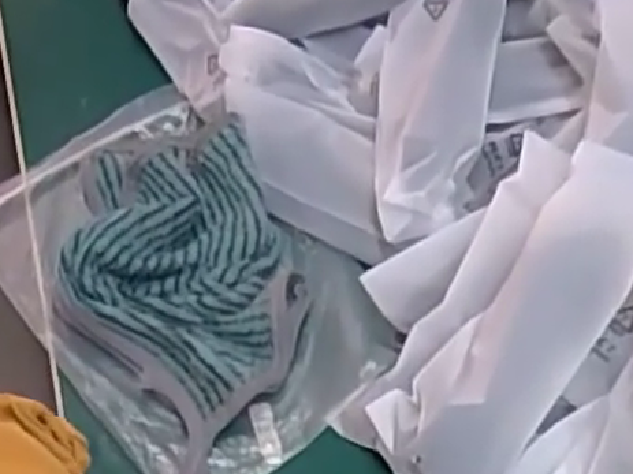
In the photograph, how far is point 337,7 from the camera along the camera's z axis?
0.540 meters

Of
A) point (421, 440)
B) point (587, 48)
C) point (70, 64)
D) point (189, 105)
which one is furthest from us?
point (70, 64)

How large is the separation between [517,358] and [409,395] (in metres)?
0.044

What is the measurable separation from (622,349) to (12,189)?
30.4cm

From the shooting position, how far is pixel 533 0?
0.515 metres

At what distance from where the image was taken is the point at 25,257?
1.561ft

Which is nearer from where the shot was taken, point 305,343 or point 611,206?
point 611,206

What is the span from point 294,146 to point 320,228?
4.3cm

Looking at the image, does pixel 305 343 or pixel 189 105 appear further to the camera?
pixel 189 105

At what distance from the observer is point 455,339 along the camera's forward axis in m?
0.411

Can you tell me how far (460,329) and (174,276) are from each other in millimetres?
132

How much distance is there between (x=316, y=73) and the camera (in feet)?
1.727

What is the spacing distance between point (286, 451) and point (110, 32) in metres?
0.351

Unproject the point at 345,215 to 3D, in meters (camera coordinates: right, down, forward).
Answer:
(0.013, -0.010, 0.481)

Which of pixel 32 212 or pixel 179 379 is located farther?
pixel 32 212

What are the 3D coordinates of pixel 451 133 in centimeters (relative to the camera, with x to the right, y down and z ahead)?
(5.9, -4.6, 46.1)

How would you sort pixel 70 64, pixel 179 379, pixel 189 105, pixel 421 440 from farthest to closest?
pixel 70 64, pixel 189 105, pixel 179 379, pixel 421 440

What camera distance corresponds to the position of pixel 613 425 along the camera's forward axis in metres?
0.380

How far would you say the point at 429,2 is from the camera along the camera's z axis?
0.508 metres

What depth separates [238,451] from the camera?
1.382 feet

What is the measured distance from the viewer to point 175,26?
1.841ft

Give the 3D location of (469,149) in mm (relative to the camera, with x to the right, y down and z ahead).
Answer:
(68, -39, 465)

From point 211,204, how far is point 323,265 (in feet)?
0.208
